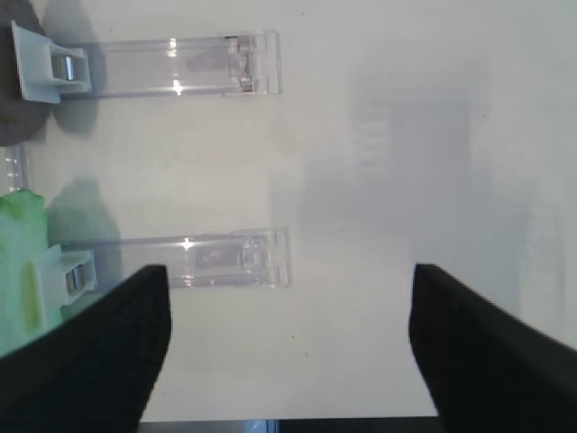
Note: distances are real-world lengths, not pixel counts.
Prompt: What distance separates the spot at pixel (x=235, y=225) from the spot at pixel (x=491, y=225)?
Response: ~16.8 cm

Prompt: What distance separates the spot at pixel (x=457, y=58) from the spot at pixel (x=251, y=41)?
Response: ~12.9 cm

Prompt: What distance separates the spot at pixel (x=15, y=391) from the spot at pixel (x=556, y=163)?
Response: ~31.0 cm

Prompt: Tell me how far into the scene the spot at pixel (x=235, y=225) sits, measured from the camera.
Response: ~29.2 cm

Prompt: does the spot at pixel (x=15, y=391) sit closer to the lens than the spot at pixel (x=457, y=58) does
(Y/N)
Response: Y

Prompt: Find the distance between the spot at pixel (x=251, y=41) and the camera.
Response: ~27.7 cm

